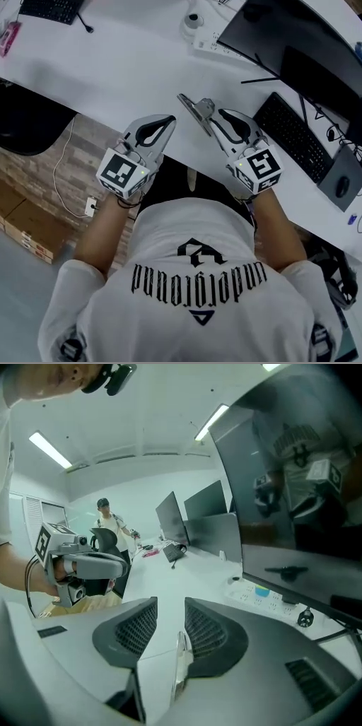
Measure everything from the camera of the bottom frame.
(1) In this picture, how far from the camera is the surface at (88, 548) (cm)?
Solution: 18.8 cm
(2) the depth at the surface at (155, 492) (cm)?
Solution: 288.5 cm
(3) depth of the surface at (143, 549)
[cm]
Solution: 128.1 cm
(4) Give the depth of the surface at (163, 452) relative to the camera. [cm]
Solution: 298.1 cm
